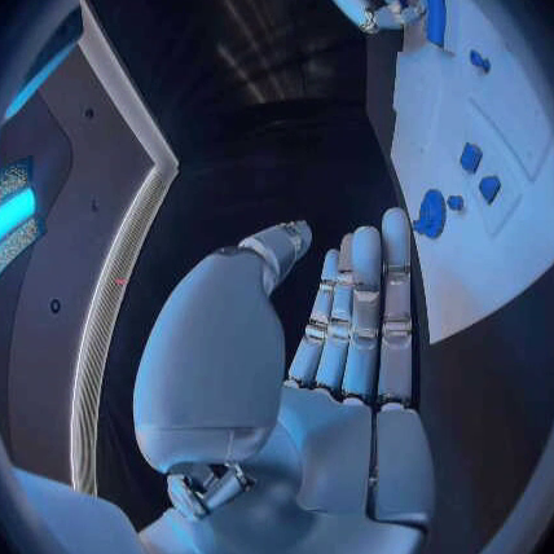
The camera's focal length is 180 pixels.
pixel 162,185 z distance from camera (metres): 1.521
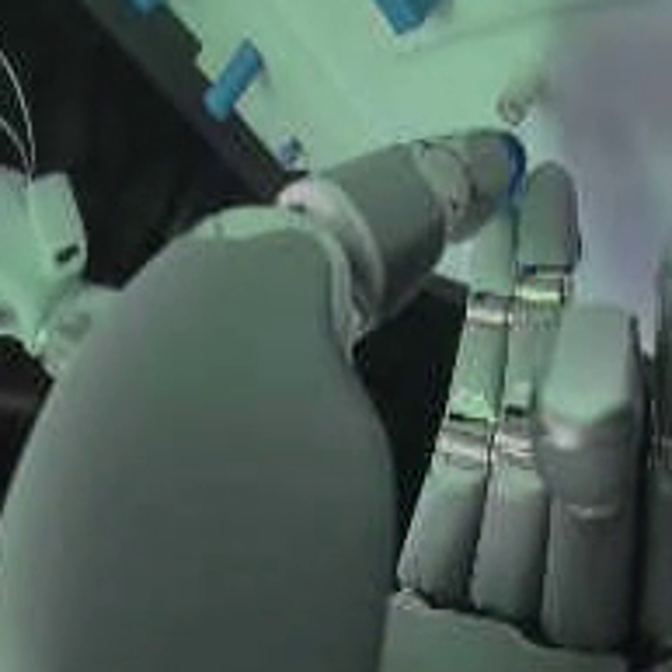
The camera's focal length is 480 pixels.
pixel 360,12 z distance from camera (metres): 0.166
